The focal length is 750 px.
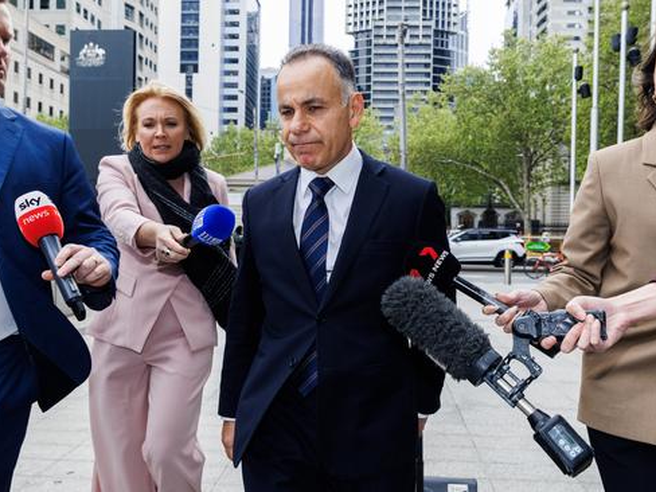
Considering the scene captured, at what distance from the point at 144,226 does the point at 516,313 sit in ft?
6.00

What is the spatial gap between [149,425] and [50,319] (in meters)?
1.21

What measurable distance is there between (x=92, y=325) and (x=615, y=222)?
2.40 meters

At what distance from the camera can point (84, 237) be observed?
2560 millimetres

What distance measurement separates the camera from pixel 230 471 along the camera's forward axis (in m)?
4.89

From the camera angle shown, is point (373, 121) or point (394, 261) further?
point (373, 121)

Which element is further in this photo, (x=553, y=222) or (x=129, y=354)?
(x=553, y=222)

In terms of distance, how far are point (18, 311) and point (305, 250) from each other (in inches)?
35.3

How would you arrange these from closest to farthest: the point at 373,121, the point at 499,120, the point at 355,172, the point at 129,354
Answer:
the point at 355,172 < the point at 129,354 < the point at 499,120 < the point at 373,121

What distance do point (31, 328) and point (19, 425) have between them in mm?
318

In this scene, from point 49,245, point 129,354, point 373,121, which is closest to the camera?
point 49,245

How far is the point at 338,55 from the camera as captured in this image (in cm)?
256

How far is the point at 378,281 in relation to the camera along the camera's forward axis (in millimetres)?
2374

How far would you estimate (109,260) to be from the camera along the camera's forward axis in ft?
8.03

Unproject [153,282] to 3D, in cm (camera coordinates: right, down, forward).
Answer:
(-81, 17, 349)

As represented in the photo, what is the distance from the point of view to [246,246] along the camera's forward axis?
8.53ft

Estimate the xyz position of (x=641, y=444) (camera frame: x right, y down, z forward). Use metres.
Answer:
(0.93, 0.59, 2.25)

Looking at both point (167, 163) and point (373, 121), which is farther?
point (373, 121)

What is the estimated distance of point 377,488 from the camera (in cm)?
233

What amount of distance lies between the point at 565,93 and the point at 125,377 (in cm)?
4107

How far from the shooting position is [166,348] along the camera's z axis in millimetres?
3481

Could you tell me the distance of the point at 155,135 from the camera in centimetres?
368

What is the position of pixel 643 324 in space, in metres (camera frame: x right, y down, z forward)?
(0.94, 0.24, 2.26)
